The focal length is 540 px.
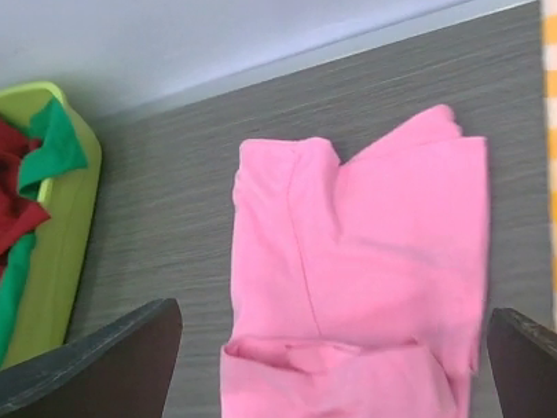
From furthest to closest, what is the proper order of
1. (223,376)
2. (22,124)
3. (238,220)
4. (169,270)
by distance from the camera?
1. (22,124)
2. (169,270)
3. (238,220)
4. (223,376)

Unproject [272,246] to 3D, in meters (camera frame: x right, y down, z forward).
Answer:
(-0.004, 0.032, 0.444)

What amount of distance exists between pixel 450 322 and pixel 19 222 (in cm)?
38.7

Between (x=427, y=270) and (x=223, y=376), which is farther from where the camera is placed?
(x=223, y=376)

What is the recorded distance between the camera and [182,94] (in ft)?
2.048

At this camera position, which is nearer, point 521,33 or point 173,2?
point 521,33

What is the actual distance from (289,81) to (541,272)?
30.5 centimetres

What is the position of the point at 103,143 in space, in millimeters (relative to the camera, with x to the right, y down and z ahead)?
(-200, -74, 658)

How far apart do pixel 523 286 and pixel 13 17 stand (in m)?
0.534

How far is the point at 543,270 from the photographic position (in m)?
0.348

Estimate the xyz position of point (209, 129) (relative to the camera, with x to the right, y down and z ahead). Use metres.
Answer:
(-0.069, -0.080, 0.574)

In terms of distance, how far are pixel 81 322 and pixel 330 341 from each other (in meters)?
0.294

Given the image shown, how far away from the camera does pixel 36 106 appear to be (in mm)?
665

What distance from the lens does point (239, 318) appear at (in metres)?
0.431

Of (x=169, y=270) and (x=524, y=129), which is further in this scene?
(x=169, y=270)

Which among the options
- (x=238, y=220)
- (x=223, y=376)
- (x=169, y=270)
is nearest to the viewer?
(x=223, y=376)

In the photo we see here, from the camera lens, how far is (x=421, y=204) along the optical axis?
15.87 inches

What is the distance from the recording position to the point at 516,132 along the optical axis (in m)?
0.398

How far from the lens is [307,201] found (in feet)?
1.448

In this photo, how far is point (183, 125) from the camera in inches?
23.51

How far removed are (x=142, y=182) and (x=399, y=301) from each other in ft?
1.082

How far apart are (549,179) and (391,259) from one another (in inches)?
5.02

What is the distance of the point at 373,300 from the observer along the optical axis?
1.280 ft
